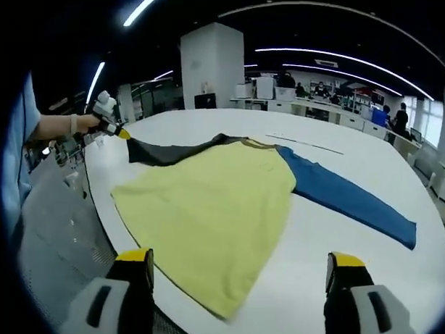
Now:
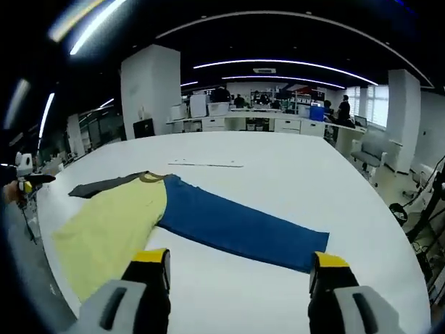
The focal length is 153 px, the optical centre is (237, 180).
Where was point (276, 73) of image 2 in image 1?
[338, 68]
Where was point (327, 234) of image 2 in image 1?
[415, 224]
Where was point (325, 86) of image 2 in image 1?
[383, 90]
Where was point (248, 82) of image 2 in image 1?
[308, 73]
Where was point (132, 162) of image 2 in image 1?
[217, 127]
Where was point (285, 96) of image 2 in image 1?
[345, 93]
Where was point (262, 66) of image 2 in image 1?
[325, 58]
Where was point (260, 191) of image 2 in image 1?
[367, 178]
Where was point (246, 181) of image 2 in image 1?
[352, 167]
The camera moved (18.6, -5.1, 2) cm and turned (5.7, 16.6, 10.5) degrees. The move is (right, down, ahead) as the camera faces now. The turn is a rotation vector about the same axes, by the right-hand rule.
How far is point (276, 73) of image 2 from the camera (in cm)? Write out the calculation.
In image 1: (338, 68)
Lens distortion: too large to triangulate
Depth by eye ≈ 449.7 cm
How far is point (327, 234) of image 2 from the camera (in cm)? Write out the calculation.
In image 1: (415, 224)
Lens distortion: too large to triangulate
Depth by eye ≈ 22.7 cm
